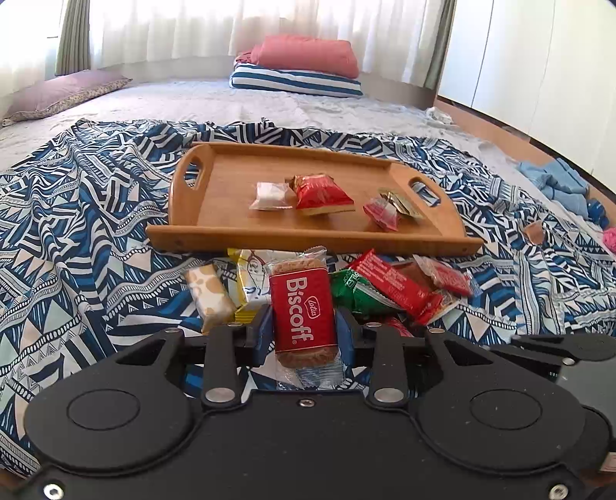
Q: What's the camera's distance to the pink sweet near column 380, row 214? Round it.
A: 31 cm.
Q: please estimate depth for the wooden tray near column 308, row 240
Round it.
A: 27 cm.
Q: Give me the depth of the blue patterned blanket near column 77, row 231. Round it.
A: 23 cm.
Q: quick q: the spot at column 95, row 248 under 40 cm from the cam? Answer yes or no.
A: Yes.
